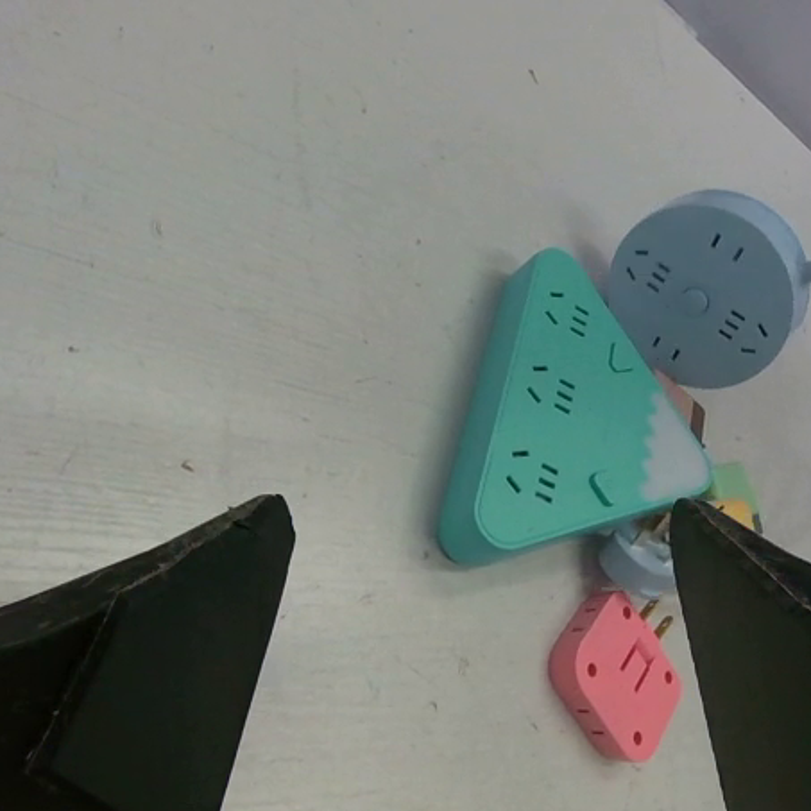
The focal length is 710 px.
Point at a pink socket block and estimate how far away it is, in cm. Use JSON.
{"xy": [609, 666], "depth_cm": 30.3}
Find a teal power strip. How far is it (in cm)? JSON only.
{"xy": [577, 446], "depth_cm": 29.3}
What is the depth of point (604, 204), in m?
0.42
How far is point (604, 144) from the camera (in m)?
0.44
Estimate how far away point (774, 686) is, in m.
0.09
